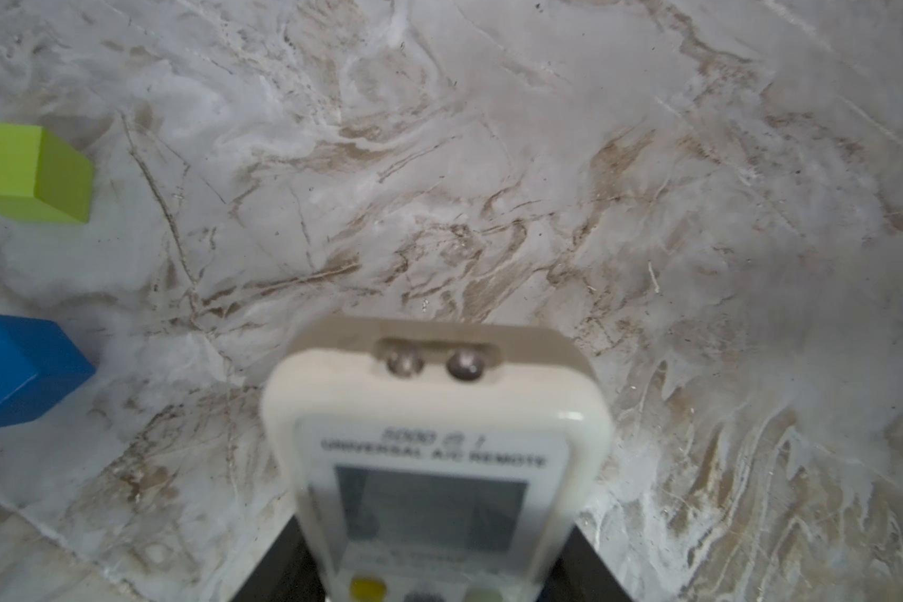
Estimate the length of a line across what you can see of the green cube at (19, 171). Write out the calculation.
Real size ~ 3.8 cm
Edges: (14, 218), (25, 125)
Size in pixels = sqrt((25 - 14)**2 + (218 - 125)**2) = 94 px
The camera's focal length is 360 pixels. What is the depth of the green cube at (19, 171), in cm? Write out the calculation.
Depth = focal length * real size / size in pixels = 360 * 3.8 / 94 = 14.6 cm
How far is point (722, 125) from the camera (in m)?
0.247
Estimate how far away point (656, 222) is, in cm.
22.6
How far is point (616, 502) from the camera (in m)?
0.196
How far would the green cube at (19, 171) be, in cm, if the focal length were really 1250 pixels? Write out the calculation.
Depth = focal length * real size / size in pixels = 1250 * 3.8 / 94 = 50.5 cm
